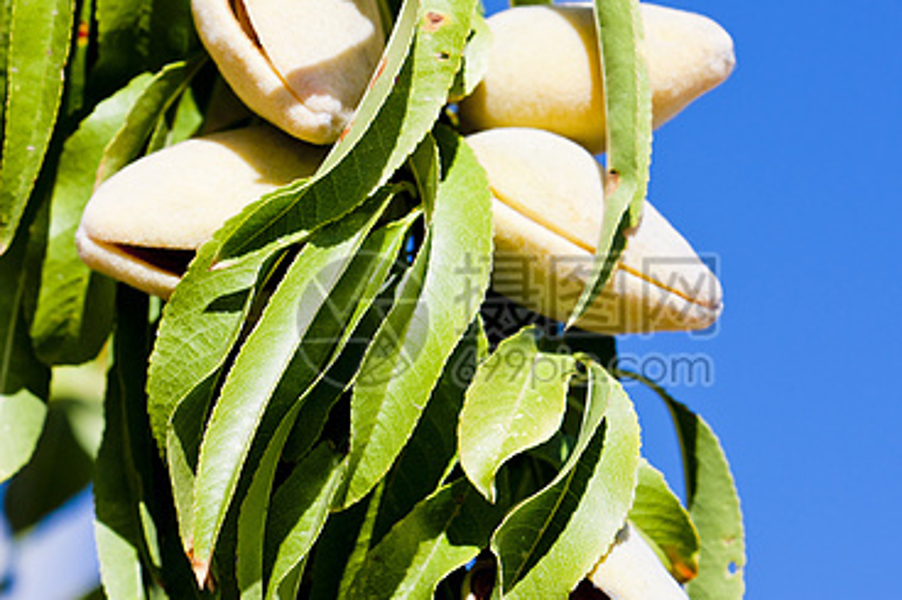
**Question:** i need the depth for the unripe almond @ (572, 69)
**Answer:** Its depth is about 327 millimetres.

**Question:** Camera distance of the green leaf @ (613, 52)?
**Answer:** I'd estimate 319 millimetres.

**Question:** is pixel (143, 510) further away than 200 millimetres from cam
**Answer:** yes

